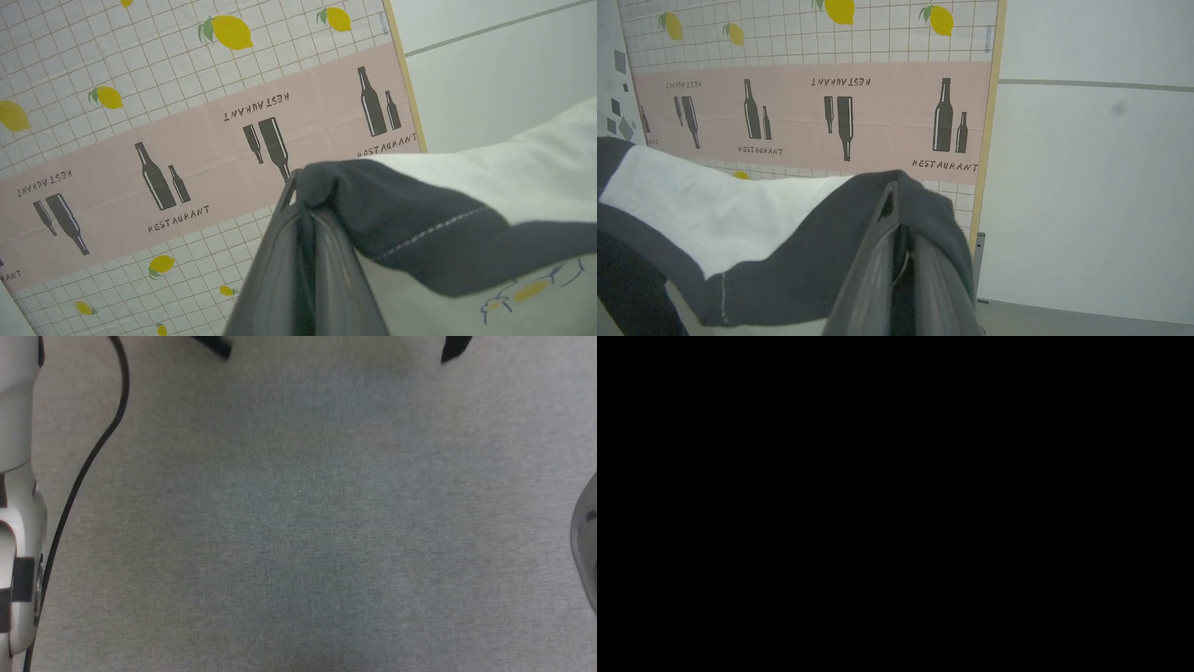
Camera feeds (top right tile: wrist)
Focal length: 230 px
I'd like the distance from the camera to the pale wall at (1087, 187). (Unit: centimeters) Roughly is fine. Digits only.
69
So how far away from us is the point at (1043, 42) in this picture? (Unit: centimeters) Roughly is fine. Digits only.
61
Camera-to-point at (1150, 110) range? (Unit: centimeters) Roughly is fine. Digits only.
60
Tell me how far into the scene the point at (694, 17) sits, measured from the camera. (Unit: centimeters) Roughly is fine. Digits only.
69
Tell me the distance from the camera to the point at (997, 275). (Unit: centimeters) Roughly is fine. Digits only.
84
